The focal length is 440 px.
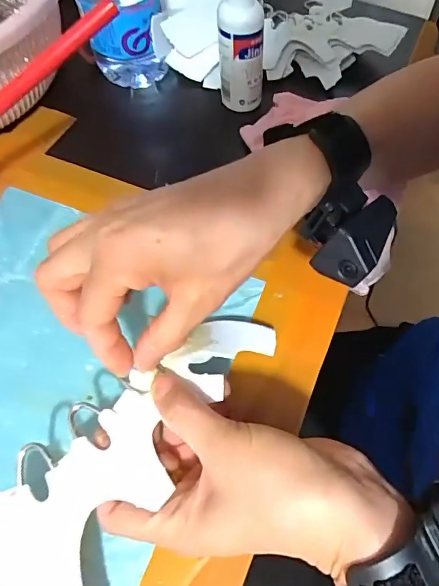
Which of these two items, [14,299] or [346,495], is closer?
[346,495]

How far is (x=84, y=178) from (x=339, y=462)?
0.302 m

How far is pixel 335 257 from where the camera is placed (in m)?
0.235

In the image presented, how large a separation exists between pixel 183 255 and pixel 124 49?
0.925 ft

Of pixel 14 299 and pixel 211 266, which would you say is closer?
pixel 211 266

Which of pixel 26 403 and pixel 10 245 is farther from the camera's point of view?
pixel 10 245

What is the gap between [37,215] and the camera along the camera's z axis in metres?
0.364

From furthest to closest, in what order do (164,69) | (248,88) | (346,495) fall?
(164,69) → (248,88) → (346,495)

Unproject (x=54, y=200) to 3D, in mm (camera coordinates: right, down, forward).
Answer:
(-131, -76, 367)

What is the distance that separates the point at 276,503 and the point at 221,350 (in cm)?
9.9

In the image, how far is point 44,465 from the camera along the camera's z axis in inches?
9.67

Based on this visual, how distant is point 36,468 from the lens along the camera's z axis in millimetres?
245

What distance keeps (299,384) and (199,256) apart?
13.6 cm

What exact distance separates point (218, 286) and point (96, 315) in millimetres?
60

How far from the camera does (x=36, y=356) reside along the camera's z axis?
12.43 inches

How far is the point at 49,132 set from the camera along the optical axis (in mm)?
407

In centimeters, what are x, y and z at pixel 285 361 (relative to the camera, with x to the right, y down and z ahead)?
(4.8, 4.6, 30.3)

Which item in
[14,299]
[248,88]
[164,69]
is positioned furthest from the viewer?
[164,69]

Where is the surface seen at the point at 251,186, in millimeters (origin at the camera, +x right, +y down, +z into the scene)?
(17, -53, 208)

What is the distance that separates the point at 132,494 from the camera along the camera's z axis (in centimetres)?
23.7

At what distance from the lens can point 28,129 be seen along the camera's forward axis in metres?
0.408

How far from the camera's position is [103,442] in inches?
9.78

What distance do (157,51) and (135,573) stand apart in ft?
1.324
